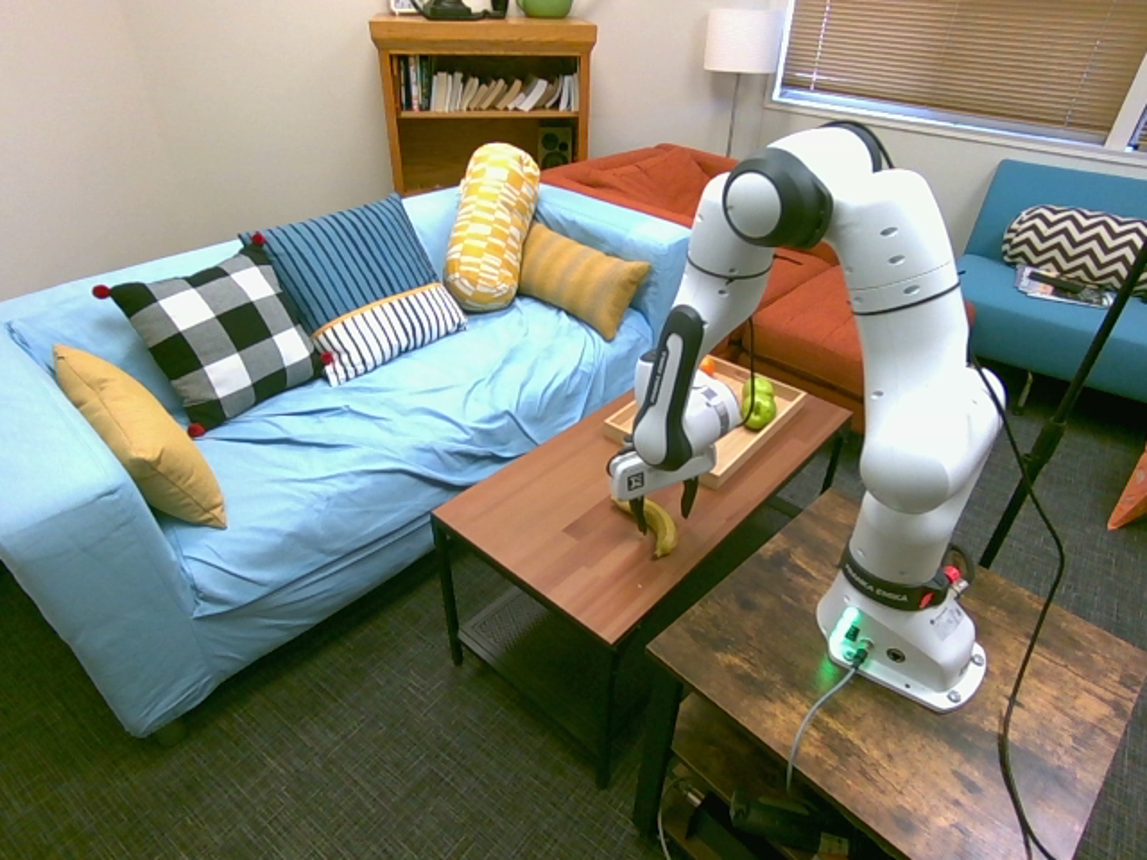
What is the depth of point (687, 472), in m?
1.244
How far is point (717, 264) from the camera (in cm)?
90.4
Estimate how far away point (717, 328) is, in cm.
93.8
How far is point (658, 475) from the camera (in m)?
1.221
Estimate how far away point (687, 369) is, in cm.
95.9
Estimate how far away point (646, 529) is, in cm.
127.9
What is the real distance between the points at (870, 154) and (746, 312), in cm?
23.5
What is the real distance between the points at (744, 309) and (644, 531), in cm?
49.1
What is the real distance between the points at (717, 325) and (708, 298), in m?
0.037
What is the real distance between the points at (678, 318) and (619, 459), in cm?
31.9
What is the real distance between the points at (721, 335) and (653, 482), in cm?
35.5
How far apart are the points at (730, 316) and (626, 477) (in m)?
0.364
